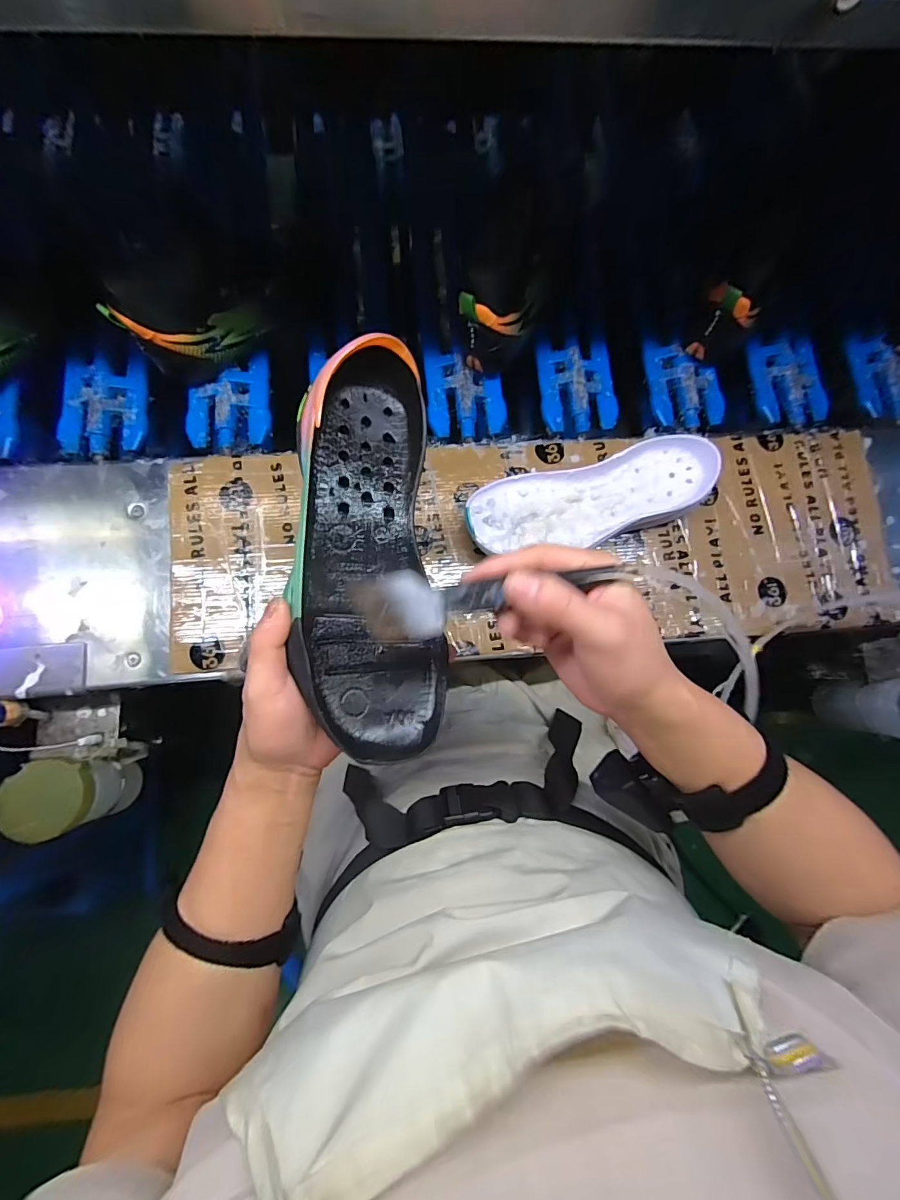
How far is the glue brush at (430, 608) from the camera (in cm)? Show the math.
Edges: (354, 610), (635, 577)
Real span across the view ≈ 15.8 cm
Span in pixels = √((635 − 354)² + (610 − 577)²) = 283 px
Focal length ≈ 460 px
Distance = focal length × real span ÷ span in pixels = 460 × 15.8 ÷ 283 = 25.7 cm
